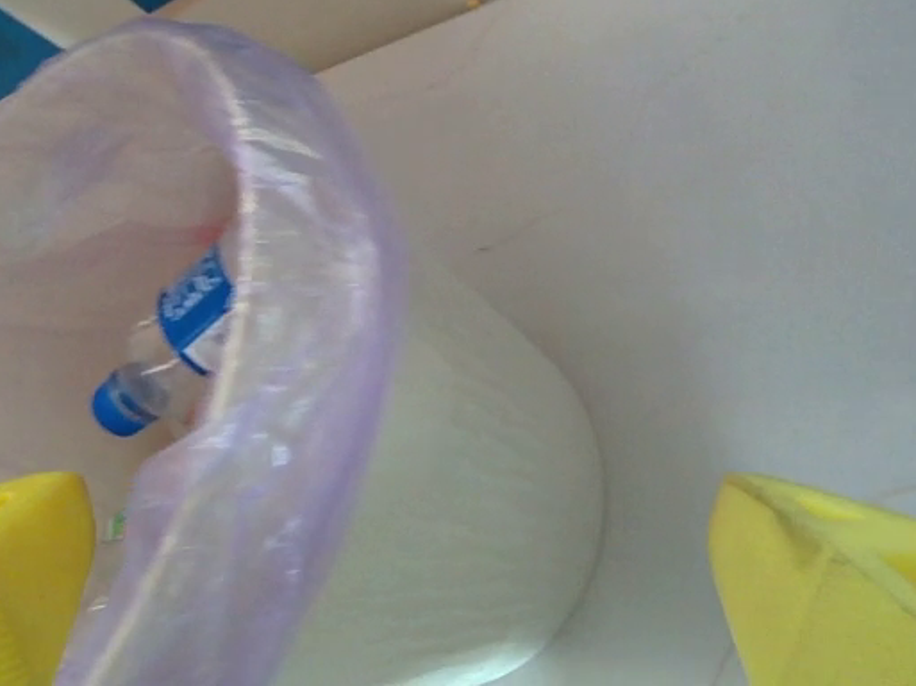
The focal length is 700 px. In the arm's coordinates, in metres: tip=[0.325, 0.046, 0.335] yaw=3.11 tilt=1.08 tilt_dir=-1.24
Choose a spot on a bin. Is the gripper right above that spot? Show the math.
Bin: pixel (484, 490)
Spot straight below the gripper: (772, 605)
Offset right in the image: about -0.068 m
Offset up in the image: about 0.034 m
Image right, in the arm's axes = (cos(yaw), sin(yaw)) = (cos(3.11), sin(3.11)) = (-1.000, 0.032)
Image up, in the arm's axes = (-sin(yaw), cos(yaw)) = (-0.032, -1.000)
Move = offset right * image right + offset up * image up = -0.068 * (-1.000, 0.032) + 0.034 * (-0.032, -1.000) = (0.067, -0.036) m
New position = tip + move = (0.325, 0.046) + (0.067, -0.036) = (0.392, 0.010) m
Distance to move = sqrt(0.067^2 + (-0.036)^2) = 0.076 m
Lined up (within 0.02 m)? 0.076 >= 0.02, so no
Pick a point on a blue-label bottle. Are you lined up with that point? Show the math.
Blue-label bottle: pixel (193, 308)
Spot straight below the gripper: (772, 605)
Offset right in the image: about -0.165 m
Offset up in the image: about 0.106 m
Image right, in the arm's axes = (cos(yaw), sin(yaw)) = (cos(3.11), sin(3.11)) = (-1.000, 0.032)
Image up, in the arm's axes = (-sin(yaw), cos(yaw)) = (-0.032, -1.000)
Move = offset right * image right + offset up * image up = -0.165 * (-1.000, 0.032) + 0.106 * (-0.032, -1.000) = (0.162, -0.111) m
New position = tip + move = (0.325, 0.046) + (0.162, -0.111) = (0.487, -0.065) m
Distance to move = sqrt(0.162^2 + (-0.111)^2) = 0.196 m
Lined up (within 0.02 m)? 0.196 >= 0.02, so no
